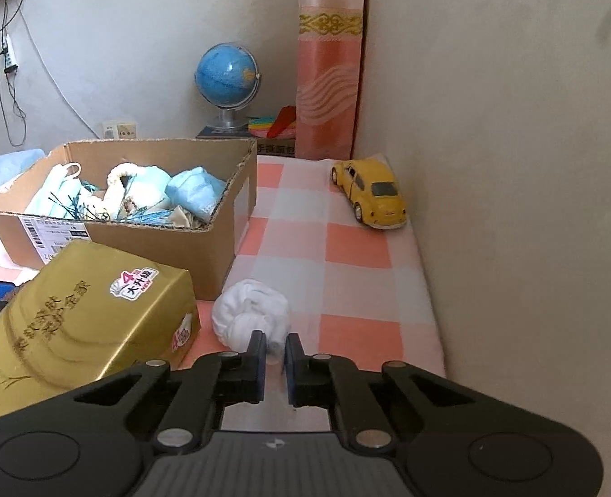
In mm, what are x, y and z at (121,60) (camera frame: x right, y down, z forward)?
(-681, -730, 999)

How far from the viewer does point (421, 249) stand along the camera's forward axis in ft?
0.94

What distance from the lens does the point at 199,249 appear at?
194mm

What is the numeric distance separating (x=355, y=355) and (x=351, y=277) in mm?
72

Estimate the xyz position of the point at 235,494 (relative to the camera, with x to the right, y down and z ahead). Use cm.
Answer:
(-1.0, 3.7, 4.0)

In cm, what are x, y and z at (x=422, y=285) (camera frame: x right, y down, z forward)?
(9.4, 2.9, 25.7)

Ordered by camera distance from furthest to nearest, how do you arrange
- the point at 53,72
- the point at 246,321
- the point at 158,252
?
1. the point at 53,72
2. the point at 158,252
3. the point at 246,321

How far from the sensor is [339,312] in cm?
22.9

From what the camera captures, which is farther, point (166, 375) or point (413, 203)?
point (413, 203)

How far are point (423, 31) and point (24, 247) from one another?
0.43 meters

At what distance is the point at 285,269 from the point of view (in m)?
0.26

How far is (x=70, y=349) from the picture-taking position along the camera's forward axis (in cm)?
12.0

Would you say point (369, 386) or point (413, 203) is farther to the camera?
point (413, 203)

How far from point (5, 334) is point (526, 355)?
0.26 metres

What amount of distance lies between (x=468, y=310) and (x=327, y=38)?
67.5 centimetres

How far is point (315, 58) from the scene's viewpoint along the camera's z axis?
0.67 meters

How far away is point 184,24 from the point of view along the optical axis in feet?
3.07

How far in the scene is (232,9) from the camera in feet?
2.99

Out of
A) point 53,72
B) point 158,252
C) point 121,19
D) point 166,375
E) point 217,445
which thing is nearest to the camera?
point 217,445

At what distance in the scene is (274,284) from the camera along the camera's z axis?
0.809ft

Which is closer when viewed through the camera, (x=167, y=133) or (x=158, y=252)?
(x=158, y=252)

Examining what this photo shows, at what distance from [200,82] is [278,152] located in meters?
0.34

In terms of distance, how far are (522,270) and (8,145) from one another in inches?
78.19
